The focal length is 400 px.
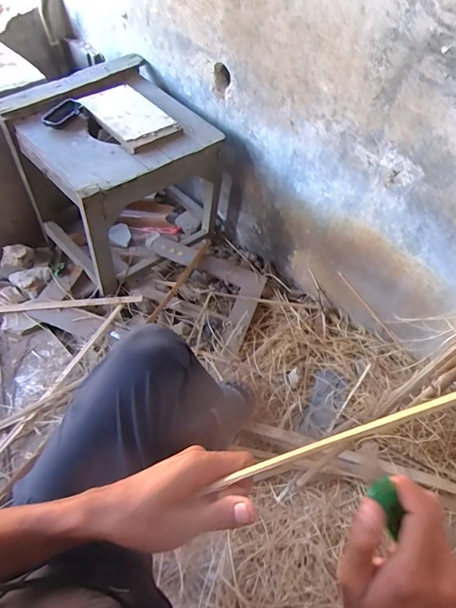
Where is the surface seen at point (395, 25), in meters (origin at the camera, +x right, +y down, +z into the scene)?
(0.287, -0.478, 0.648)

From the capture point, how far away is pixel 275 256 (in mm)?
1284

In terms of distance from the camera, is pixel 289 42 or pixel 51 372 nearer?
pixel 289 42

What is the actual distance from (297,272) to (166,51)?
29.14 inches

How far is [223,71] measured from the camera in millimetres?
993

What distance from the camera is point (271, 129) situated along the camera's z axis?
974 mm

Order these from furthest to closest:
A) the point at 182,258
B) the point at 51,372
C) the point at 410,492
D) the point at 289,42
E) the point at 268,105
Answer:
1. the point at 182,258
2. the point at 51,372
3. the point at 268,105
4. the point at 289,42
5. the point at 410,492

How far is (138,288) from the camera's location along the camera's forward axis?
1.213 meters

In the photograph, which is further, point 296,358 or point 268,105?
point 296,358

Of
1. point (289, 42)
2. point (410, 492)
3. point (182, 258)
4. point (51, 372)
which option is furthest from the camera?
point (182, 258)

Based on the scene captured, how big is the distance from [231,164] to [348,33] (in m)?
0.473

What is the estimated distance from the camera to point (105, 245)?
107.0cm

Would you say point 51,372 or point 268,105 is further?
point 51,372

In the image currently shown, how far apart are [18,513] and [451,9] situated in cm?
85.8

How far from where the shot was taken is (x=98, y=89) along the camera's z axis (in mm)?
1078

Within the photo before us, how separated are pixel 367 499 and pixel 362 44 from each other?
2.507ft

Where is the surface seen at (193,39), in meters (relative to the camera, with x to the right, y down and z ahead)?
(-0.088, -0.681, 0.994)

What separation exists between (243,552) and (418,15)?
1032mm

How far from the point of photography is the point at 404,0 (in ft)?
2.015

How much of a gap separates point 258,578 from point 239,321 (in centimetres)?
59.4

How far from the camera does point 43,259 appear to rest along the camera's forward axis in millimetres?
1306

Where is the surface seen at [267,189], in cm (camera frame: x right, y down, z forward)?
(11.2, -32.6, 111.4)

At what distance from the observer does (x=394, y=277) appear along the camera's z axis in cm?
97.5
